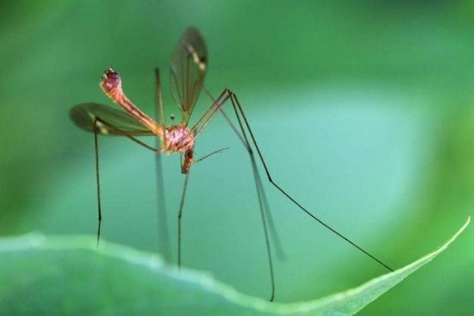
Camera-to-crane fly range?
=> 13.2cm.
